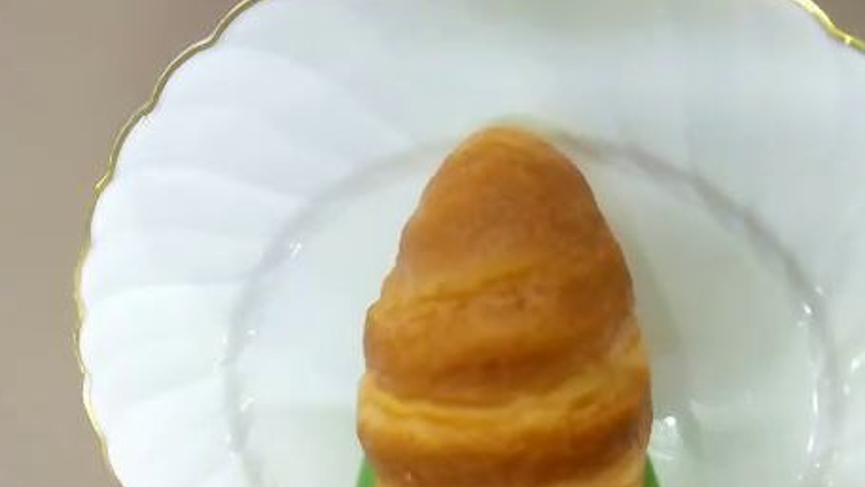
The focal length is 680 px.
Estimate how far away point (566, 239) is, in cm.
10.0
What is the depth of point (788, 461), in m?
0.133
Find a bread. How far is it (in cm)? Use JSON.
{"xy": [506, 400], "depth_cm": 9.9}
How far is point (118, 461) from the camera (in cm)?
16.4
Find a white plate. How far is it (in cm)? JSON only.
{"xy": [812, 152], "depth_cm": 10.6}
